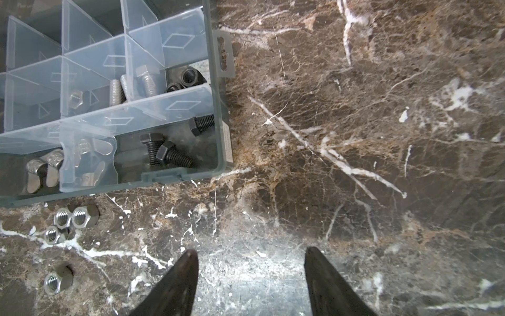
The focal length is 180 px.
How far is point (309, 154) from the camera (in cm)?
17.6
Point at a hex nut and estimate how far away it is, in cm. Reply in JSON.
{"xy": [64, 214], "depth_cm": 21.5}
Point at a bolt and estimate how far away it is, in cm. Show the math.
Pixel: (153, 139)
Opposite edges: (151, 133), (155, 165)
Size in pixels = √((155 - 151)² + (165 - 133)²) = 32 px
True size ≈ 3.2 cm
Depth = focal length × true size / size in pixels = 180 × 3.2 / 32 = 18.0 cm
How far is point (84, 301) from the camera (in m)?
0.207
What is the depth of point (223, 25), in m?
0.209
